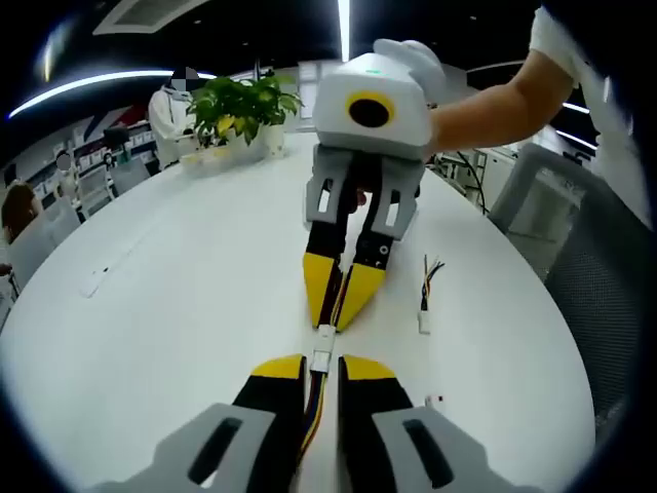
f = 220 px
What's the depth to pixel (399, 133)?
0.111 meters
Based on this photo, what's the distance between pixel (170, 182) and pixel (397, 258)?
0.743 meters
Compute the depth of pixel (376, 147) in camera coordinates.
0.132 meters
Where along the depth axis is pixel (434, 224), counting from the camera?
0.270 meters
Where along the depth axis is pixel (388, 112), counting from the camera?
0.099 meters
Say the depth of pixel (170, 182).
0.572 meters
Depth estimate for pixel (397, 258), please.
0.210 meters
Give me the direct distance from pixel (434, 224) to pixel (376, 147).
0.183 meters
